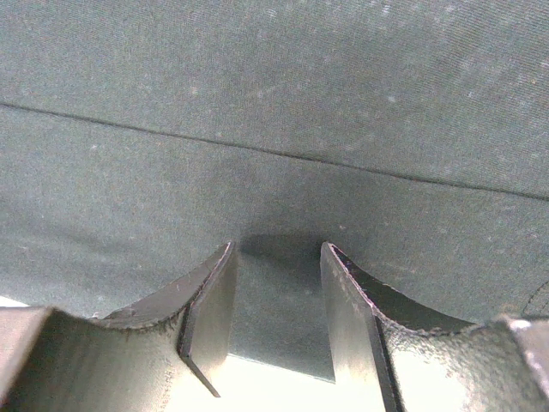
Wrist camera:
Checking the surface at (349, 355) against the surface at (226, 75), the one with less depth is the surface at (349, 355).
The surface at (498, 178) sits 4.9 in from the camera.
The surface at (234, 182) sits 5.8 in from the camera.
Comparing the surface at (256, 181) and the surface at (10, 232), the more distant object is the surface at (10, 232).
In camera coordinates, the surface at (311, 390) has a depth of 7.5 in.
